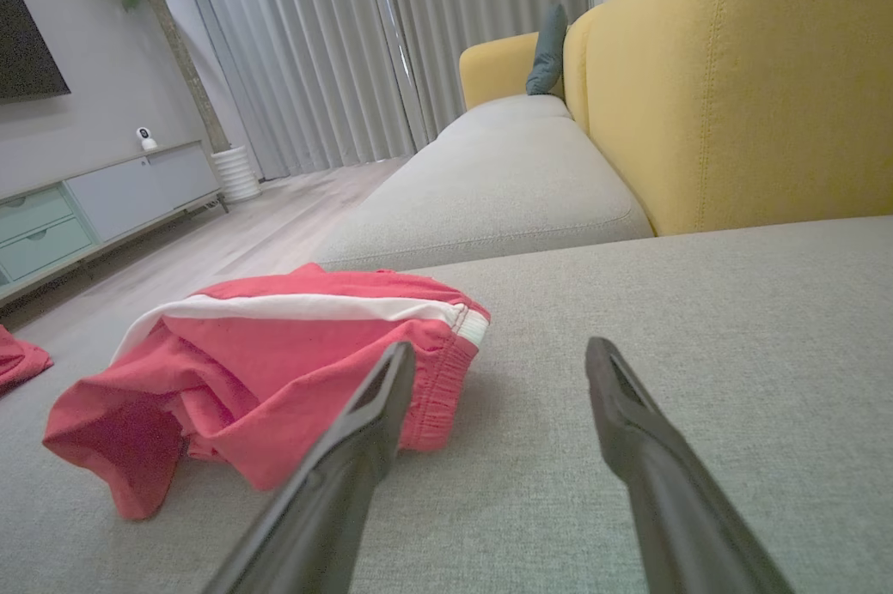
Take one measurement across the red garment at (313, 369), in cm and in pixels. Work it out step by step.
True size ≈ 21.4 cm
Edges: (43, 434), (487, 328)
Apparent size = √((487 − 43)² + (434 − 328)²) = 456 px
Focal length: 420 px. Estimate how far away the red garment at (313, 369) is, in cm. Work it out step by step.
Distance from the camera = focal length × true size / apparent size = 420 × 21.4 / 456 = 19.7 cm
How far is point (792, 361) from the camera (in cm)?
22.8
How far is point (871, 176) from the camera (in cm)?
46.6
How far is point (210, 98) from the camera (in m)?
3.156
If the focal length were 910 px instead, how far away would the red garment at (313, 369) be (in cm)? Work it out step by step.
Distance from the camera = focal length × true size / apparent size = 910 × 21.4 / 456 = 42.7 cm
